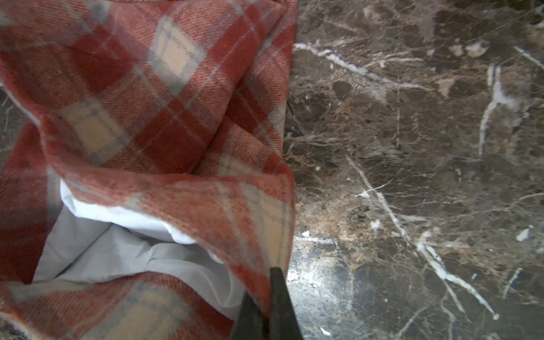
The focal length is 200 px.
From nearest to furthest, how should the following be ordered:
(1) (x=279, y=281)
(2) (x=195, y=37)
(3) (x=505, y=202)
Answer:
(1) (x=279, y=281) → (2) (x=195, y=37) → (3) (x=505, y=202)

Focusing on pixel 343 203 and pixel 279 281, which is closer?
pixel 279 281

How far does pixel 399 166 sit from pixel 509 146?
3.35 inches

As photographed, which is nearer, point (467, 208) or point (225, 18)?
point (225, 18)

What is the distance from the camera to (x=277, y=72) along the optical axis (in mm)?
179

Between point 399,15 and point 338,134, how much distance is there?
11.0cm

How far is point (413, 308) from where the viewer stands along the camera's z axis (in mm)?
185

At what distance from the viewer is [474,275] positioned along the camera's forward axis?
0.178 m

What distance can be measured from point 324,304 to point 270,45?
22.7 centimetres

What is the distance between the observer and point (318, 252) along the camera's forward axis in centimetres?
19.4

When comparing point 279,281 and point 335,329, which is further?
point 335,329

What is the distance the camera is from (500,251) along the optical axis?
17.5 centimetres

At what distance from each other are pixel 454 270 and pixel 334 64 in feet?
0.648

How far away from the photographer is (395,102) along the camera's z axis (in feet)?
0.595

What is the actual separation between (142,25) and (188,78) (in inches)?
2.24

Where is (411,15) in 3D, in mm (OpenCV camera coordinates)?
(121, -126, 177)

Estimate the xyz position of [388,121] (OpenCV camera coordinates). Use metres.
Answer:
(0.103, -0.041, 0.183)

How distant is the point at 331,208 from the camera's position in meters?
0.191

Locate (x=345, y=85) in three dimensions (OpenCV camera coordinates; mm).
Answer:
(67, -72, 186)

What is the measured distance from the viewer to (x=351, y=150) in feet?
0.614

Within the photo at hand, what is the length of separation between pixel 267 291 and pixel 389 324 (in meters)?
0.176

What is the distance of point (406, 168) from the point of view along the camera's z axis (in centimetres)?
18.2

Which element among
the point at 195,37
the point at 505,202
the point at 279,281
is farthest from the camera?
the point at 505,202
